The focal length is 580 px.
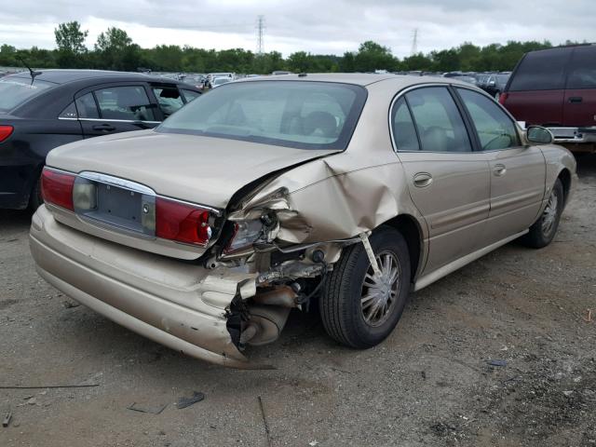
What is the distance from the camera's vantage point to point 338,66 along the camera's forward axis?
78062 millimetres

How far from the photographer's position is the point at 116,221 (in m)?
2.89

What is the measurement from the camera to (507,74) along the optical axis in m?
26.8

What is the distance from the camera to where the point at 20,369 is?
3.11 m

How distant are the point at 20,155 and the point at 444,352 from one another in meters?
4.13

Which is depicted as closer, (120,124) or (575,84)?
(120,124)

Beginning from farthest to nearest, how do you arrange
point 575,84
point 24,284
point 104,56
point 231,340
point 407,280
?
point 104,56 > point 575,84 > point 24,284 > point 407,280 > point 231,340

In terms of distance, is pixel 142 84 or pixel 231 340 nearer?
pixel 231 340

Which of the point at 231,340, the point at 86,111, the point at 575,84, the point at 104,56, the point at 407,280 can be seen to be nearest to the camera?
the point at 231,340

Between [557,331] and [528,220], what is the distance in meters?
1.36

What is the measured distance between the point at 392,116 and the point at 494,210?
4.17 ft

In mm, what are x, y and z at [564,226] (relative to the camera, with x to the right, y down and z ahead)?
(2923, 36, 6348)

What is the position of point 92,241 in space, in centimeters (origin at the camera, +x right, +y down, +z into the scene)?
(-109, 10, 307)

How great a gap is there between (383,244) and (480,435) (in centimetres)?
110

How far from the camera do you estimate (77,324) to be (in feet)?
12.0

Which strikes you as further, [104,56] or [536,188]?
[104,56]

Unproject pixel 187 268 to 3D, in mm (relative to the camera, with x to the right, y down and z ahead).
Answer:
(-520, 213, 2729)

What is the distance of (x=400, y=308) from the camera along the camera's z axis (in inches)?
141

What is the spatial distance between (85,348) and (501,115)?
3.56 meters

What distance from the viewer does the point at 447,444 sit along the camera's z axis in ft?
8.50

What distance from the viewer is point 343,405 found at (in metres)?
2.87

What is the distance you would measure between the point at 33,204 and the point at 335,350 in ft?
11.9

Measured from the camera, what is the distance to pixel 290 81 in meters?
3.89
